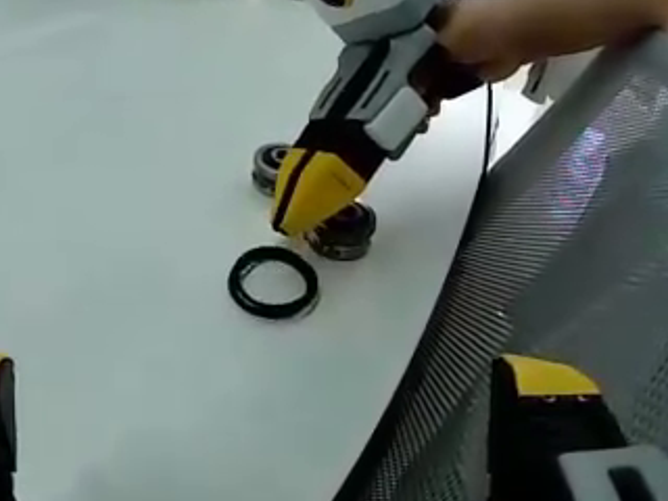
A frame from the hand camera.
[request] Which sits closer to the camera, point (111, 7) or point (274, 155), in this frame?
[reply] point (274, 155)
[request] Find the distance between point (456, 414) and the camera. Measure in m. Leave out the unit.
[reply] 0.199
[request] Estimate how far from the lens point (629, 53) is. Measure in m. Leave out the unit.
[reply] 0.253
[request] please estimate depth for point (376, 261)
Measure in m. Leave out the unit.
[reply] 0.265
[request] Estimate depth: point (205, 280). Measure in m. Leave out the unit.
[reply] 0.228
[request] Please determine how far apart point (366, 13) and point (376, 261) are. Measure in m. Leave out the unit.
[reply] 0.144
